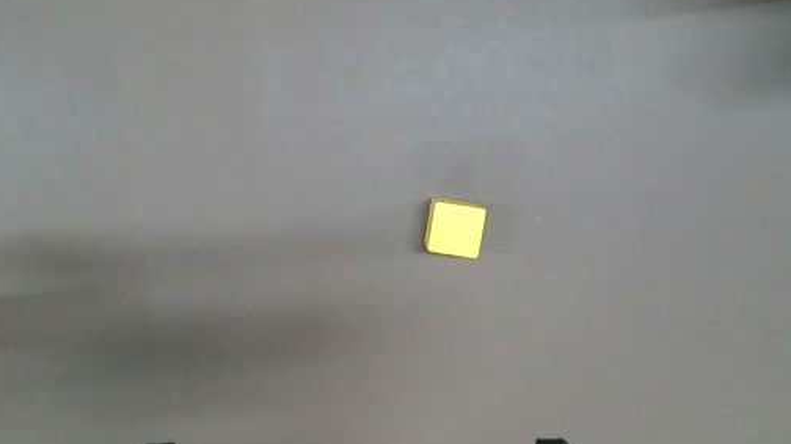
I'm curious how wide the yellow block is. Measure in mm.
Best guess: 56 mm.

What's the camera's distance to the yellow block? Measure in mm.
It's about 590 mm away.

